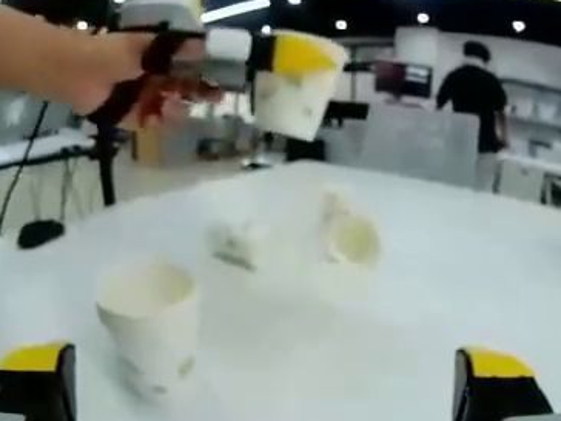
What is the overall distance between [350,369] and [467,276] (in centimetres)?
26.9

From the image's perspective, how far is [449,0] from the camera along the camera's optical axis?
3.850 metres

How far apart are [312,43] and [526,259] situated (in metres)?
0.524

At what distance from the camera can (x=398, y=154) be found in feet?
3.826

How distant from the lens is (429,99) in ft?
9.500

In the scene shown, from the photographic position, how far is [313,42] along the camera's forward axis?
22.4cm

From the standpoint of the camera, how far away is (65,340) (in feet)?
0.829

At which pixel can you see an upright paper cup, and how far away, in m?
(150, 324), 0.173 m

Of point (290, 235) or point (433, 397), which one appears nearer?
point (433, 397)

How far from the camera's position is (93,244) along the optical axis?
0.473m

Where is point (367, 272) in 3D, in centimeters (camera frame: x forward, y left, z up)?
(43.6, -12.1, -8.5)

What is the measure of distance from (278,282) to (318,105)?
0.230m

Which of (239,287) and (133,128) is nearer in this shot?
(133,128)

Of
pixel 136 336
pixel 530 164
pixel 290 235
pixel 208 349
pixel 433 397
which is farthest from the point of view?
pixel 530 164

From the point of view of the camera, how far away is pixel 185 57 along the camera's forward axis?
0.732 ft

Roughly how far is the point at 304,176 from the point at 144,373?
2.956 feet

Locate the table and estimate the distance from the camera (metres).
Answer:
(398, 341), 0.292 metres

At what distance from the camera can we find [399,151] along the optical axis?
116.1 cm

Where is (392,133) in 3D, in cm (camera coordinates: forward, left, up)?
(118.1, -43.0, 29.3)
